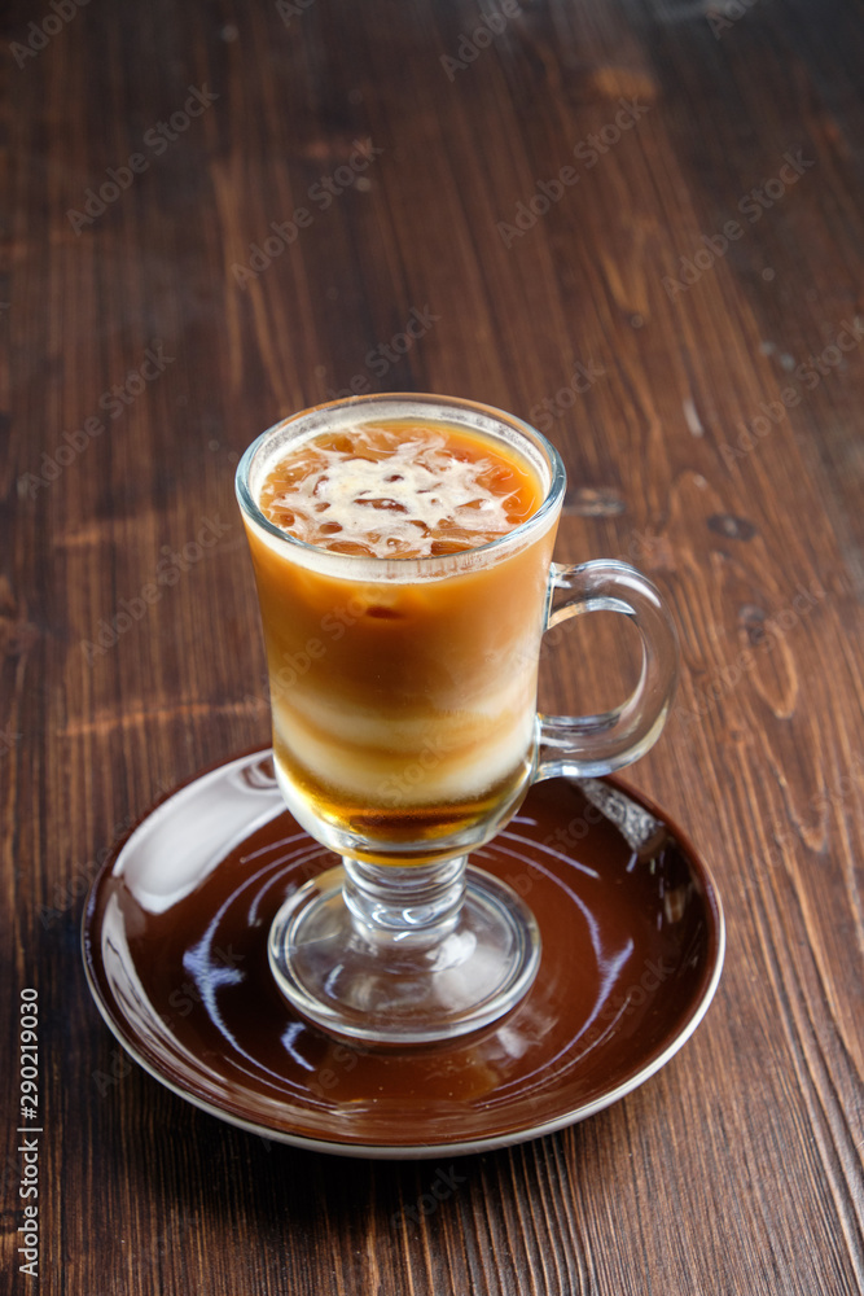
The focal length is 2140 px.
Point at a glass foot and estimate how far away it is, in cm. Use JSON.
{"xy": [403, 950], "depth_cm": 53.7}
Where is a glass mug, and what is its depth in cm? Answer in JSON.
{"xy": [424, 736], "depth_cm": 49.1}
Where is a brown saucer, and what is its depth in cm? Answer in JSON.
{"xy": [435, 1093], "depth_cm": 48.9}
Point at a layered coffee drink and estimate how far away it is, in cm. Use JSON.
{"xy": [400, 630], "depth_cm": 47.4}
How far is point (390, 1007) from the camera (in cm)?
51.6
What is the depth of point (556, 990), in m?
0.52
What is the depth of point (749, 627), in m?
0.67
